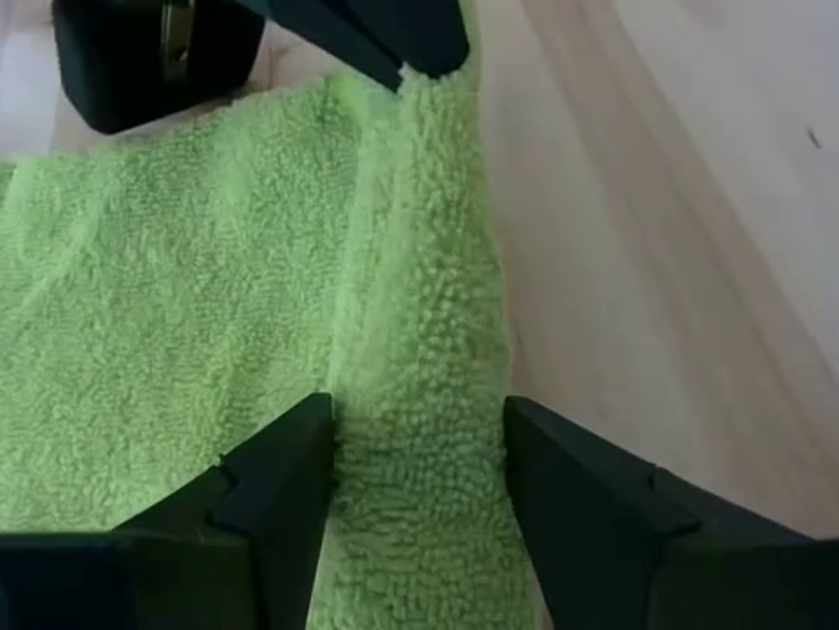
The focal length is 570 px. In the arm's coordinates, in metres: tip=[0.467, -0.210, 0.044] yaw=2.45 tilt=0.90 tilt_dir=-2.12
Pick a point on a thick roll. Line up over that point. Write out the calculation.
Thick roll: at (418, 333)
Spot straight below the gripper: (418, 420)
Offset right in the image: about 0.002 m
Offset up in the image: about 0.013 m
Image right, in the arm's axes = (cos(yaw), sin(yaw)) = (cos(2.45), sin(2.45)) = (-0.770, 0.638)
Image up, in the arm's axes = (-sin(yaw), cos(yaw)) = (-0.638, -0.770)
Move = offset right * image right + offset up * image up = 0.002 * (-0.770, 0.638) + 0.013 * (-0.638, -0.770) = (-0.010, -0.009) m
Goal = tip + move = (0.467, -0.210) + (-0.010, -0.009) = (0.457, -0.219) m
Length of the move = sqrt((-0.010)^2 + (-0.009)^2) = 0.013 m
Already lined up (within 0.02 m)? 0.013 < 0.02, so yes
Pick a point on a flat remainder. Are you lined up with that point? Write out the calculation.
Flat remainder: at (65, 333)
Spot straight below the gripper: (418, 420)
Offset right in the image: about -0.106 m
Offset up in the image: about 0.043 m
Image right, in the arm's axes = (cos(yaw), sin(yaw)) = (cos(2.45), sin(2.45)) = (-0.770, 0.638)
Image up, in the arm's axes = (-sin(yaw), cos(yaw)) = (-0.638, -0.770)
Move = offset right * image right + offset up * image up = -0.106 * (-0.770, 0.638) + 0.043 * (-0.638, -0.770) = (0.054, -0.101) m
Goal = tip + move = (0.467, -0.210) + (0.054, -0.101) = (0.521, -0.311) m
Length of the move = sqrt(0.054^2 + (-0.101)^2) = 0.115 m
Lined up (within 0.02 m)? 0.115 >= 0.02, so no
